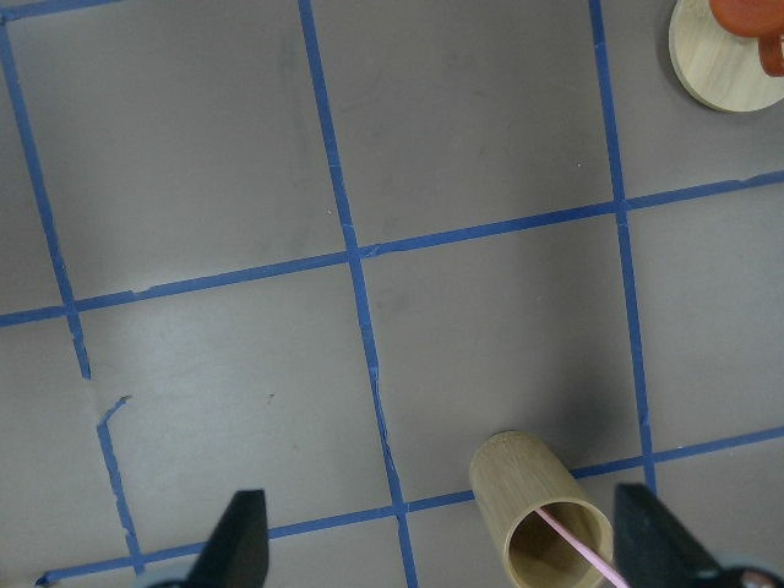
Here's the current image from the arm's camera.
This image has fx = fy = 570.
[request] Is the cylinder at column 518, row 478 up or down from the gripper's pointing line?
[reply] Shift down.
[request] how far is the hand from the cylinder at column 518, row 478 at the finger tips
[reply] It's 31 cm.
